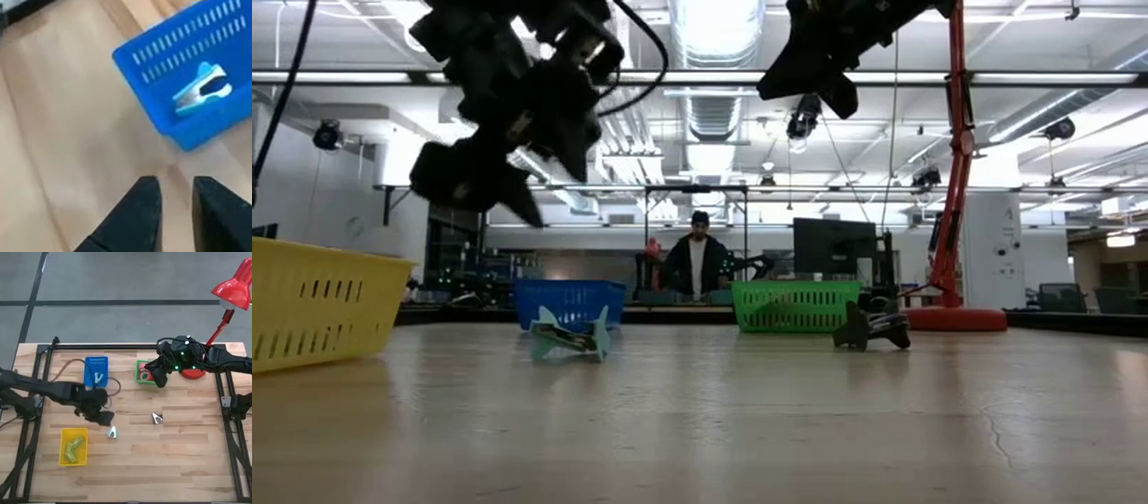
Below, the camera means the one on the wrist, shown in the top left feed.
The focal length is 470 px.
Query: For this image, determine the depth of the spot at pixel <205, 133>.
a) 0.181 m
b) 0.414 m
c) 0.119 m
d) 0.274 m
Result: b
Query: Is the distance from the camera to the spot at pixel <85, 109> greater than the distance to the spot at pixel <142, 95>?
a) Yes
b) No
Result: a
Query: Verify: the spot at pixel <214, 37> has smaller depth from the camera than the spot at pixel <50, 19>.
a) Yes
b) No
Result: a
